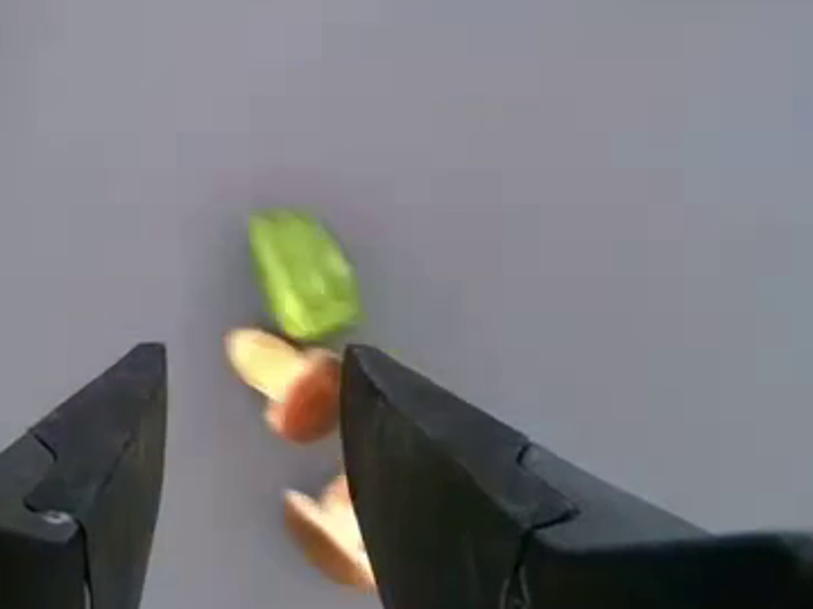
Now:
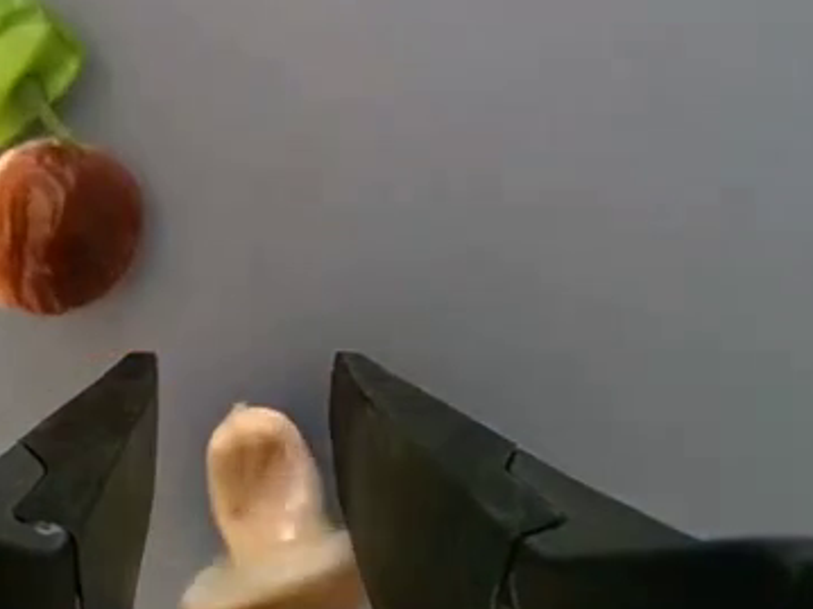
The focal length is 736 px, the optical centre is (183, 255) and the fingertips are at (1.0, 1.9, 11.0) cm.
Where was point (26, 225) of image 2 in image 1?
[314, 398]
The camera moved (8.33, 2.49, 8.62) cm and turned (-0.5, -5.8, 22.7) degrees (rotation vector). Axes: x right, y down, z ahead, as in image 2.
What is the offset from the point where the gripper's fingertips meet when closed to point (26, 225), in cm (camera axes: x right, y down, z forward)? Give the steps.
Match in image 1: (314, 398)
Lens distortion: small
Without the rotation = (314, 398) rotated by (0.5, 5.8, -22.7) degrees = (436, 317)
Parallax in x = 436 − 26 = 410 px
Pixels from centre = 436 − 183 = 253 px
Depth = (focal length × move right − pixels from centre × move ahead) ÷ parallax = (736 × 8.33 − 253 × 8.62) ÷ 410 = (6130.88 − 2180.86) ÷ 410 = 3950.02 ÷ 410 = 9.6 cm
Right of the camera = (x − centre x) × depth ÷ focal length = (26 − 183) × 9.6 ÷ 736 = -2.0 cm
Down from the camera = (y − centre y) × depth ÷ focal length = (225 − 255) × 9.6 ÷ 736 = -0.4 cm
Offset = (right, down, depth) − fingertips = (-2.0, -0.4, 9.6) − (1.0, 1.9, 11.0) = (-3.0, -2.3, -1.4) cm
Is that point where the fingertips would close? no
